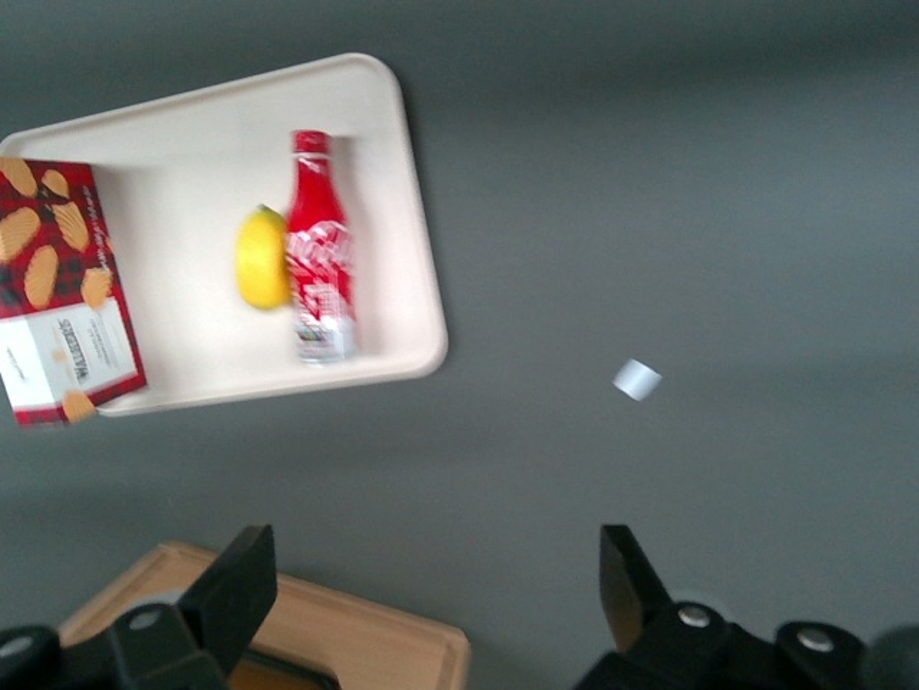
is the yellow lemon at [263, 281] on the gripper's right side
No.
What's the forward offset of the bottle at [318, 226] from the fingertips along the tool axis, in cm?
About 29.1 cm.
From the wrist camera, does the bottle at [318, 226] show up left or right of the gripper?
Left.
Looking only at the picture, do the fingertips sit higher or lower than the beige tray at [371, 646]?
Higher.
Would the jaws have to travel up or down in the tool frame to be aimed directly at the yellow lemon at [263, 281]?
Up.
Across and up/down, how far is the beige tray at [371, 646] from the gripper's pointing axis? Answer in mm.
Left 78 mm; down 263 mm.
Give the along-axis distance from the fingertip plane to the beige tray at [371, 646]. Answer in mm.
About 315 mm.
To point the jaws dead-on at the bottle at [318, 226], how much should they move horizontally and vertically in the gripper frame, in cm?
Left 10.7 cm; up 11.0 cm.
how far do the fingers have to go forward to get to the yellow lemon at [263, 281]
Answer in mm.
About 295 mm.
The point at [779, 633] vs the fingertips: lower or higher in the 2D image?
Lower.
